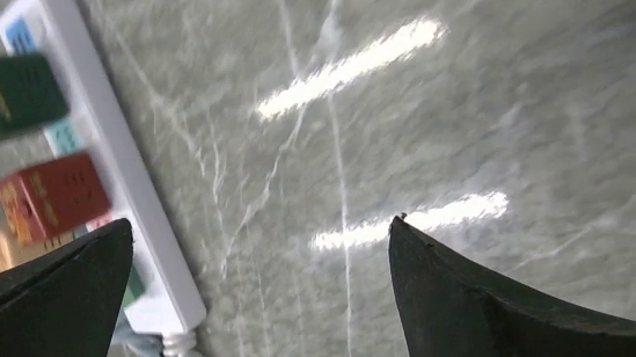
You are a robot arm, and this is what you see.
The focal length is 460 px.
- If a gradient fades the image to black at its bottom edge, which of the green cube located at 4,96 or the red cube located at 48,199 would be dimmed more?
= the red cube
- Suppose the robot wants the green cube located at 4,96 dead centre in its view. Should it rotate the camera right or left?
= left
- Which vertical edge of the frame is not the closest one to the beige plug, right or left?
= right
- If the robot's leftward approach in the camera view was meant to end in line with the red cube located at 48,199, which error did it make, stopped short or overshot?
= stopped short
- If each object's y is its pixel distance from the top edge of the image, which is nearer zero, the beige plug or the red cube located at 48,199?
= the red cube
